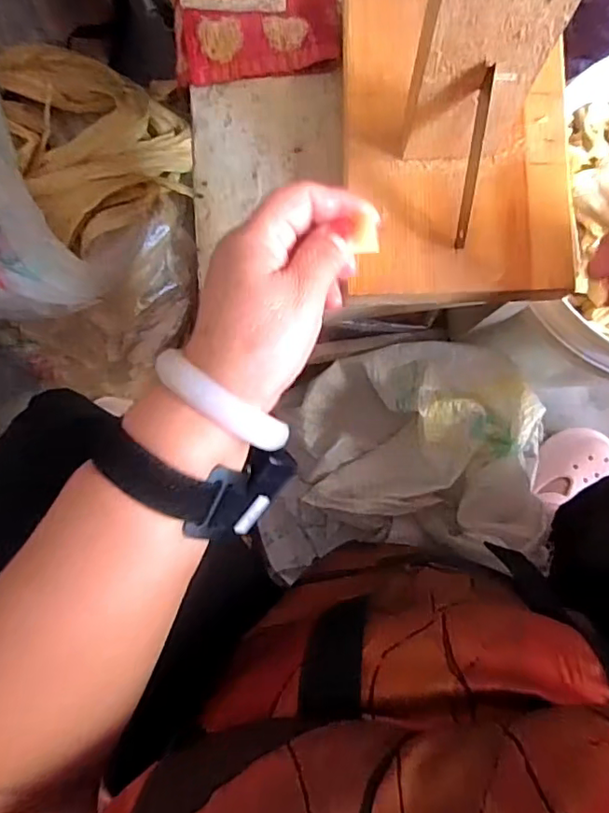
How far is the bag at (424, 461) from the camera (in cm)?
58.4
